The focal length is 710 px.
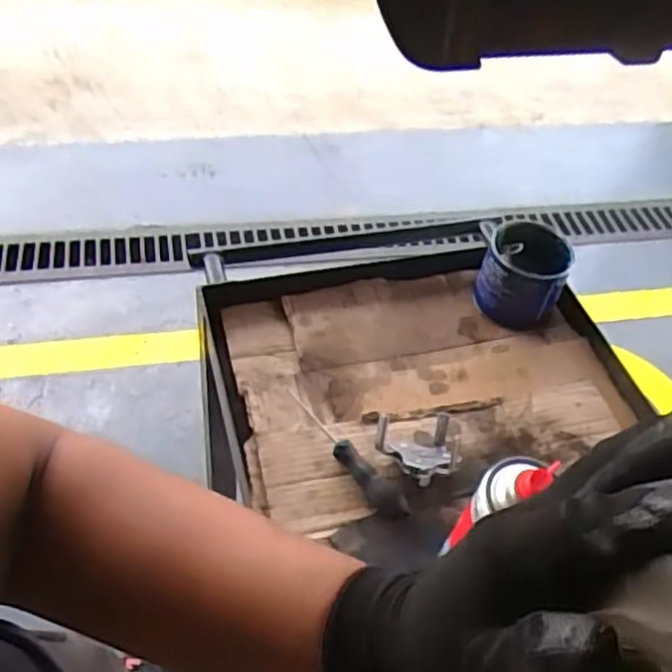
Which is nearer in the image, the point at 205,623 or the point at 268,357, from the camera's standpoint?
the point at 205,623

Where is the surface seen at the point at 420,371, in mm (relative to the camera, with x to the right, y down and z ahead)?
(99, 42, 840)

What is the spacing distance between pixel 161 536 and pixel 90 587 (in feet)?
0.152

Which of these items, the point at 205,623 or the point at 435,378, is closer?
the point at 205,623

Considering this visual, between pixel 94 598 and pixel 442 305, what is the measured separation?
638 millimetres

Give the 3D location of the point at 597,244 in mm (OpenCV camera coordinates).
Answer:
(851, -299, 2319)

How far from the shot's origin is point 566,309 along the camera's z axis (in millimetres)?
915

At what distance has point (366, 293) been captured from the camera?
36.19 inches

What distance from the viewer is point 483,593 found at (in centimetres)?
25.0

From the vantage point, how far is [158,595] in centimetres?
34.4

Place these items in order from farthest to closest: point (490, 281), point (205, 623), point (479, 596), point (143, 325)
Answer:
point (143, 325)
point (490, 281)
point (205, 623)
point (479, 596)

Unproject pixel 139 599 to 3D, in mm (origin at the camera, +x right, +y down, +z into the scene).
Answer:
(-96, 129, 348)

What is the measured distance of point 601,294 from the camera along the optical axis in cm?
223.8

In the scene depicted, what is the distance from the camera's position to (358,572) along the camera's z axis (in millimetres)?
322

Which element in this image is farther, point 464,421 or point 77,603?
point 464,421

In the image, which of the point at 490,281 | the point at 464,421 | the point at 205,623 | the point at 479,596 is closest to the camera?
the point at 479,596

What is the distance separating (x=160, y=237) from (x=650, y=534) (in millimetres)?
2127

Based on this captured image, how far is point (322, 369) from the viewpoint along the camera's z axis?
2.724 ft

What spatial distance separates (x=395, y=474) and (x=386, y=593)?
0.431m

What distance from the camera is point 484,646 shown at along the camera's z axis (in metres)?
0.240

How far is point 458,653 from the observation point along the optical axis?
25.0 centimetres

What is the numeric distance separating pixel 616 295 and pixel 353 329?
1635 mm

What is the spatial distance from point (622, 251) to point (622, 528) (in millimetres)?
2289
